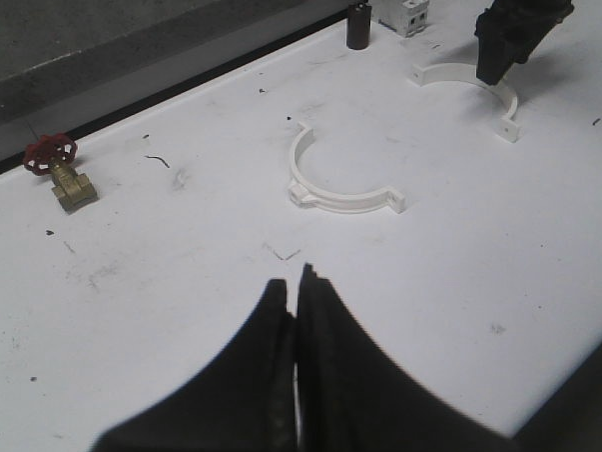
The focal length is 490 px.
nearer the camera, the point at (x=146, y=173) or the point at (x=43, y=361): The point at (x=43, y=361)
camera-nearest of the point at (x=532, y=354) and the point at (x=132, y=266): The point at (x=532, y=354)
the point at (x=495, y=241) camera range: 17.1 inches
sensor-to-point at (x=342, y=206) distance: 18.0 inches
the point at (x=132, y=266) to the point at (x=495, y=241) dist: 12.6 inches
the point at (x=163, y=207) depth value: 18.8 inches
